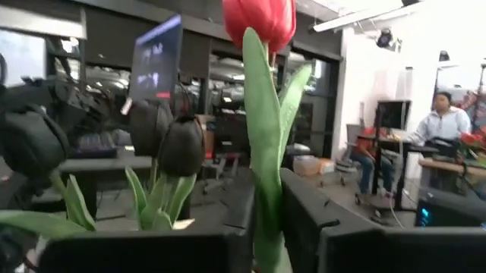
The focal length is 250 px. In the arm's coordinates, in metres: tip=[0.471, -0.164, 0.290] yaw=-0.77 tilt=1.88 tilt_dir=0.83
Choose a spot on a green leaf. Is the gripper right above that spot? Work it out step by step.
Green leaf: at (291, 98)
Where the gripper would land: (271, 178)
Error right in the image ≈ 0.006 m
Error up in the image ≈ 0.003 m
Image right, in the arm's axes = (cos(yaw), sin(yaw)) = (cos(-0.77), sin(-0.77)) = (0.718, -0.696)
Image up, in the arm's axes = (-sin(yaw), cos(yaw)) = (0.696, 0.718)
Move = error right × image right + error up × image up = 0.006 × (0.718, -0.696) + 0.003 × (0.696, 0.718) = (0.006, -0.002) m
Goal = tip + move = (0.471, -0.164) + (0.006, -0.002) = (0.477, -0.166) m
Length of the move = √(0.006² + (-0.002)²) = 0.006 m
Lined up (within 0.02 m)? 0.006 < 0.02, so yes
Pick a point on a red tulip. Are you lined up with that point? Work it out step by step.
Red tulip: at (267, 15)
Where the gripper would land: (271, 178)
Error right in the image ≈ -0.007 m
Error up in the image ≈ 0.013 m
Image right, in the arm's axes = (cos(yaw), sin(yaw)) = (cos(-0.77), sin(-0.77)) = (0.718, -0.696)
Image up, in the arm's axes = (-sin(yaw), cos(yaw)) = (0.696, 0.718)
Move = error right × image right + error up × image up = -0.007 × (0.718, -0.696) + 0.013 × (0.696, 0.718) = (0.004, 0.014) m
Goal = tip + move = (0.471, -0.164) + (0.004, 0.014) = (0.475, -0.150) m
Length of the move = √(0.004² + 0.014²) = 0.015 m
Lined up (within 0.02 m)? 0.015 < 0.02, so yes
